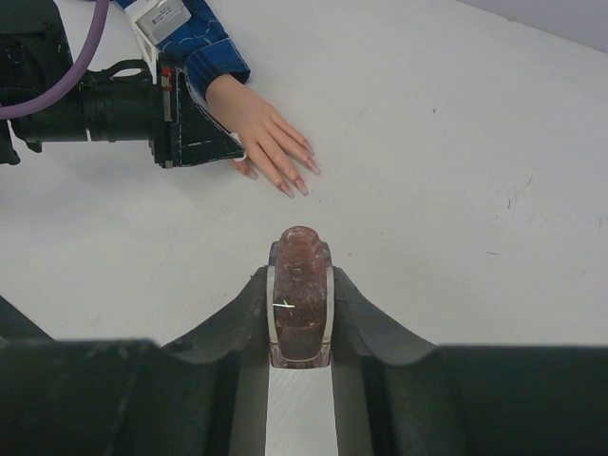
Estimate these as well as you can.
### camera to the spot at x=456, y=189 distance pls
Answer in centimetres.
44.7

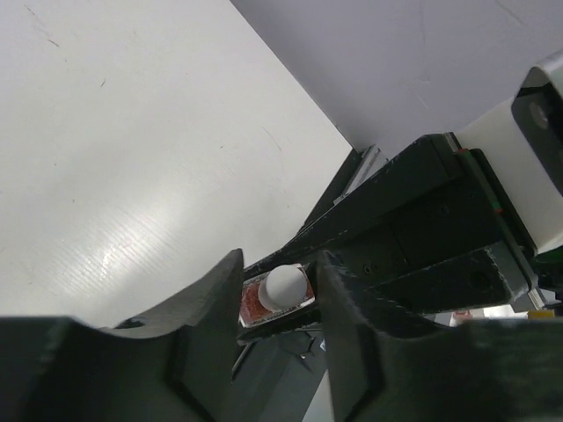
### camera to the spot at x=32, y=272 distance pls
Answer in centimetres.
36.3

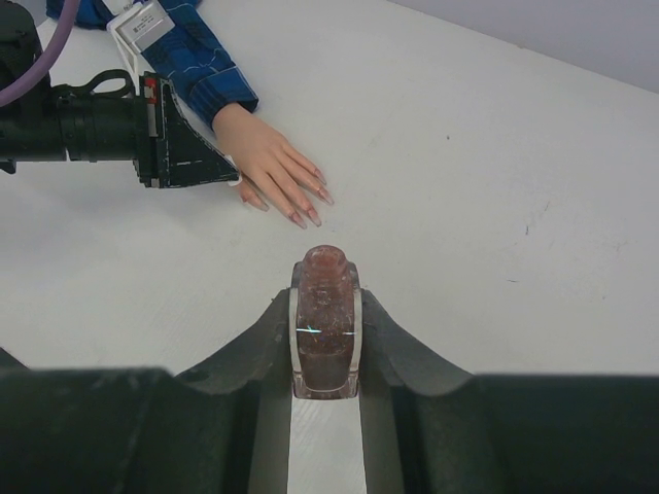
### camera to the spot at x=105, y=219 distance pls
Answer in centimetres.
49.4

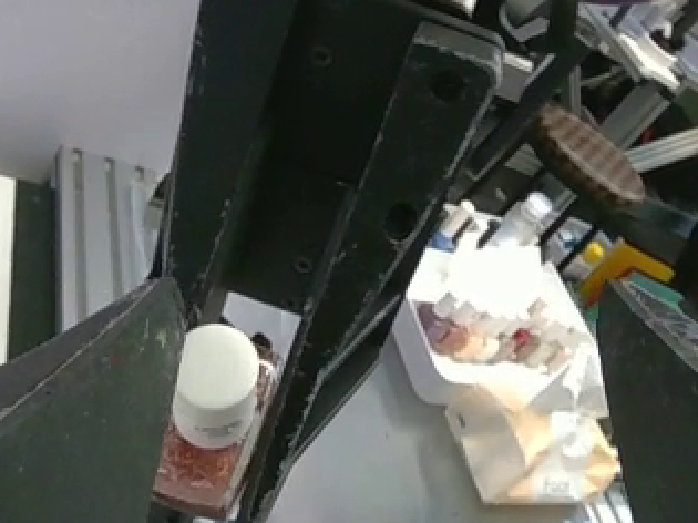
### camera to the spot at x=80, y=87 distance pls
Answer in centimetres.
74.3

